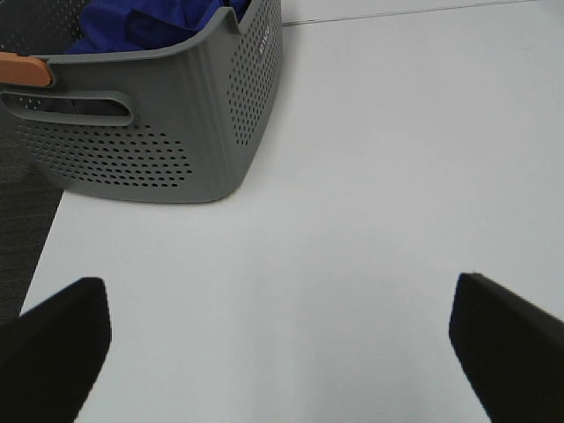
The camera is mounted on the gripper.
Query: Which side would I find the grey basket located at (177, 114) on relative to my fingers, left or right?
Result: left
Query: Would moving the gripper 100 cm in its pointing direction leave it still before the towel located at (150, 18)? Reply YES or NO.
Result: NO
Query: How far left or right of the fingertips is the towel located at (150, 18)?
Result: left: 13.8 cm
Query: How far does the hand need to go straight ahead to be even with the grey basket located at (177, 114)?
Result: 25.9 cm
